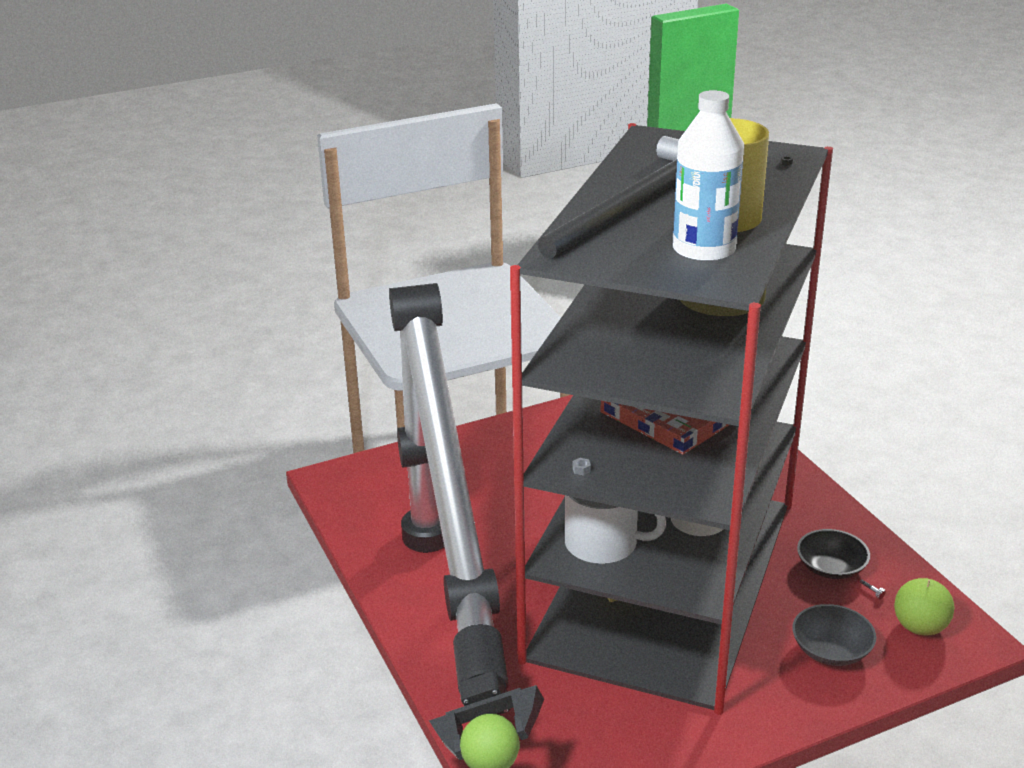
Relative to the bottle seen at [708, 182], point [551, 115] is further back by 3.3 meters.
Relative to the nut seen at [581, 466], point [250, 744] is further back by 1.0 meters.
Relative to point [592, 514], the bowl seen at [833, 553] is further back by 0.3 meters.
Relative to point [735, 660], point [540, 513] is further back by 0.3 meters.
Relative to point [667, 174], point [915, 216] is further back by 2.9 meters.
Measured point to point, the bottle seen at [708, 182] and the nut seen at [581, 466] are 0.4 meters apart.
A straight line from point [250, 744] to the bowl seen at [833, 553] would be 1.2 meters long.
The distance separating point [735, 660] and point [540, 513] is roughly 0.4 meters.
